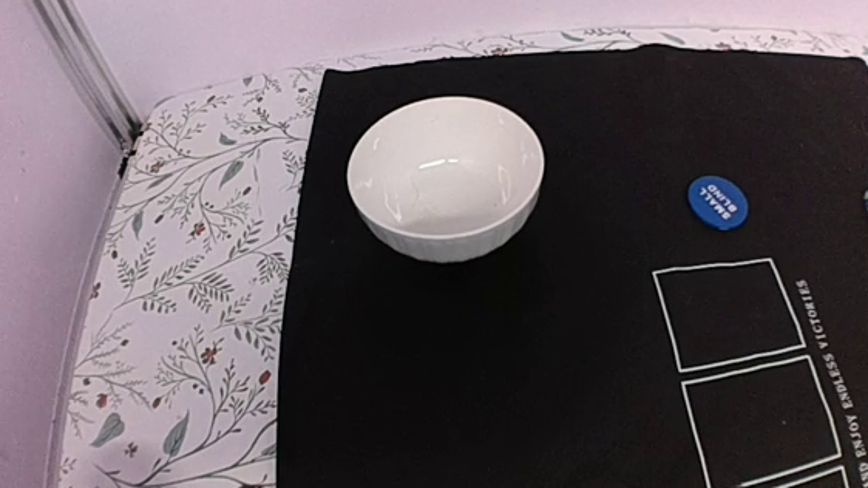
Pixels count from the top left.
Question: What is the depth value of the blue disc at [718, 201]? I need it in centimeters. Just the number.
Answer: 36.6

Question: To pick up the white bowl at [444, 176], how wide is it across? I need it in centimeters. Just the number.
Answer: 11.7

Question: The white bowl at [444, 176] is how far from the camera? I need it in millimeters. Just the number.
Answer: 357

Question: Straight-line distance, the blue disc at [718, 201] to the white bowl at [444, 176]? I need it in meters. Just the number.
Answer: 0.203

